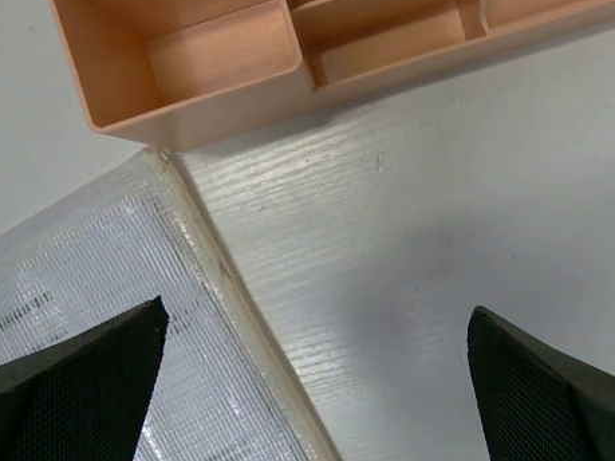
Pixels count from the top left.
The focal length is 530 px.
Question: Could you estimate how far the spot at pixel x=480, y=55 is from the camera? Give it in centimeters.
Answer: around 25.8 centimeters

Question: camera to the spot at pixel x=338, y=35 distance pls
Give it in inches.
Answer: around 10.2 inches

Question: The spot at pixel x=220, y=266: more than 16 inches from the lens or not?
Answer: no

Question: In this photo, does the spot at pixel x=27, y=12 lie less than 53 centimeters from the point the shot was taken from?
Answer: yes

